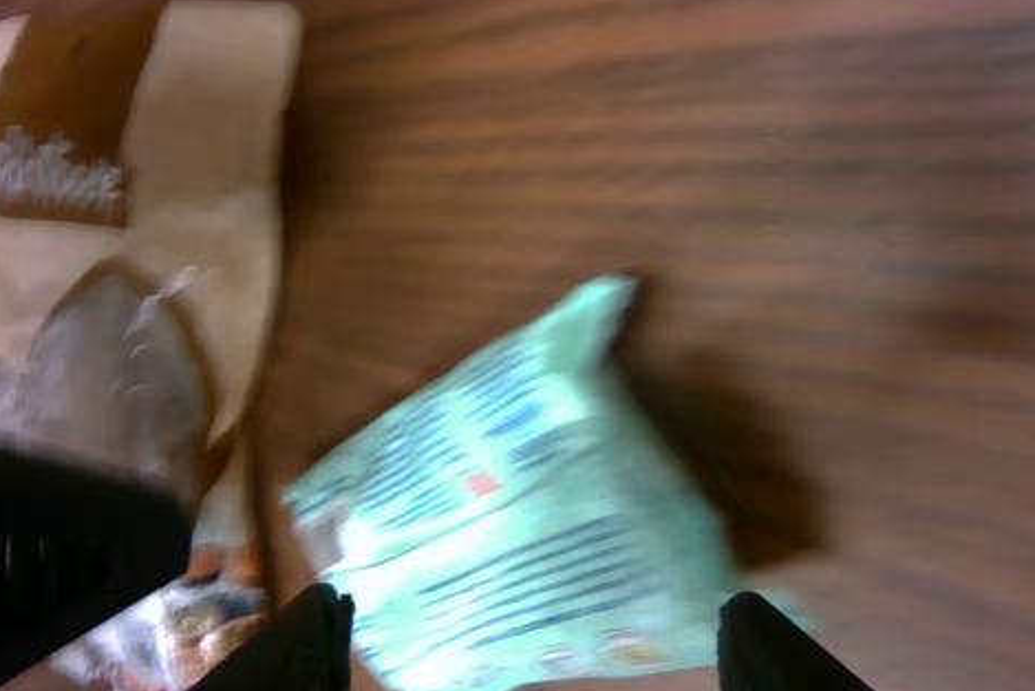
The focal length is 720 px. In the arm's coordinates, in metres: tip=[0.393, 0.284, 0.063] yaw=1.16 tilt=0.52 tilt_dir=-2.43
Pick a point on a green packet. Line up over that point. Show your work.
Green packet: pixel (508, 524)
Where the gripper would land: (658, 511)
Offset right in the image ≈ -0.032 m
Offset up in the image ≈ -0.010 m
Image right, in the arm's axes = (cos(yaw), sin(yaw)) = (cos(1.16), sin(1.16)) = (0.399, 0.917)
Image up, in the arm's axes = (-sin(yaw), cos(yaw)) = (-0.917, 0.399)
Move = offset right · image right + offset up · image up = -0.032 · (0.399, 0.917) + (-0.010) · (-0.917, 0.399) = (-0.004, -0.033) m
New position = tip + move = (0.393, 0.284) + (-0.004, -0.033) = (0.389, 0.251) m
Length of the move = √((-0.004)² + (-0.033)²) = 0.033 m
Lined up to begin with (within 0.02 m)? 0.033 ≥ 0.02, so no
